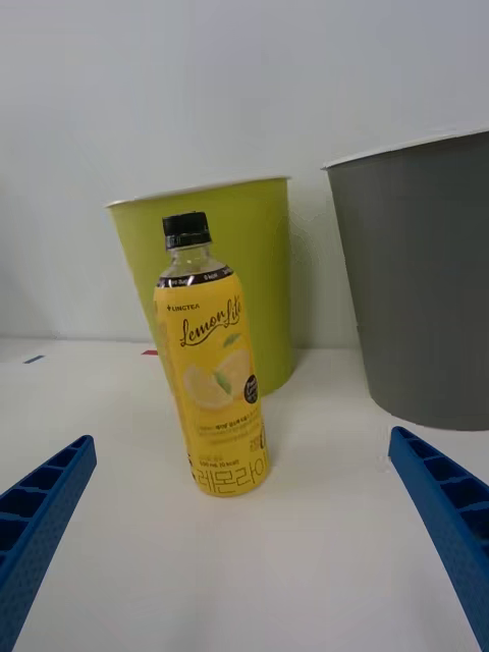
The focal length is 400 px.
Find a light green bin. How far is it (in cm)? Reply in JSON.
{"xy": [220, 245], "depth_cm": 37.6}
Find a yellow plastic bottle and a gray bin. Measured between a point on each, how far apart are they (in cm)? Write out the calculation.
Yellow plastic bottle: at (212, 364), depth: about 26.5 cm
Gray bin: at (428, 294), depth: about 30.4 cm
Offset across the image: about 16.9 cm
Depth offset = 30.4 - 26.5 = 3.9 cm
Total distance = sqrt(offset across the image^2 + depth offset^2) = sqrt(16.9^2 + 3.9^2) = 17.3 cm
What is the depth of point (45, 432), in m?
0.449
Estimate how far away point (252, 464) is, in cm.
29.6
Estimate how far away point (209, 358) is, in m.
0.263
